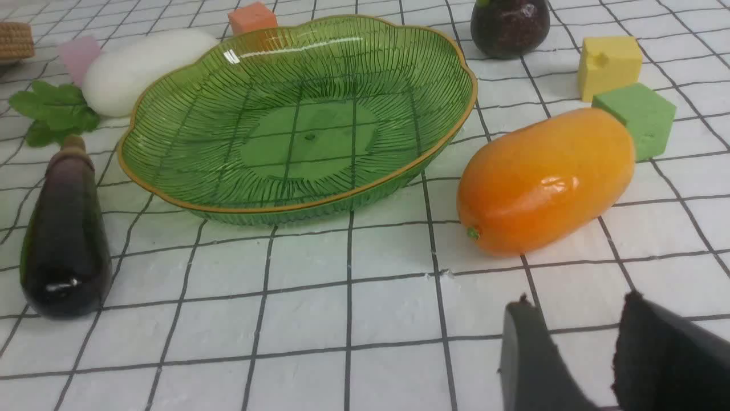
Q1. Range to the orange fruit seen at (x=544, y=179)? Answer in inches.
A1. Approximately 9.8 inches.

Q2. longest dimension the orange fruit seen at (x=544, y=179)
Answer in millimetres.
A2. About 104 millimetres, I think.

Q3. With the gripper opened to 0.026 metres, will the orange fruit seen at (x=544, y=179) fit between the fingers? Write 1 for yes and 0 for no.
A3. 0

